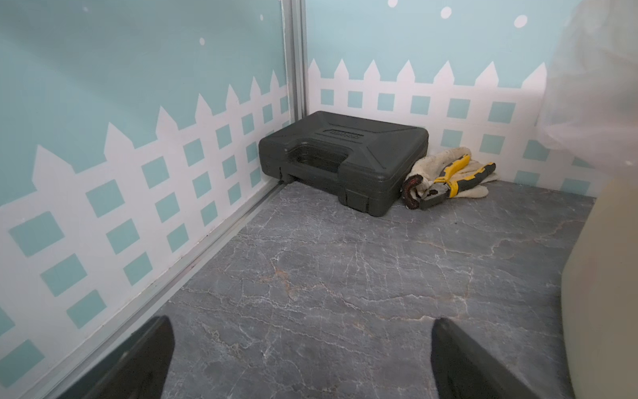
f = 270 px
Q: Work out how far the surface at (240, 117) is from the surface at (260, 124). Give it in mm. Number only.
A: 56
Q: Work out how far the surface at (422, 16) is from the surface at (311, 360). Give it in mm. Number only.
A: 466
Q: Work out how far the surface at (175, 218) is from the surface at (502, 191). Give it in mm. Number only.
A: 481
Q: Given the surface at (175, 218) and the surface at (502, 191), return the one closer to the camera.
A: surface at (175, 218)
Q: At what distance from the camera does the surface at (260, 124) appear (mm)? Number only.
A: 480
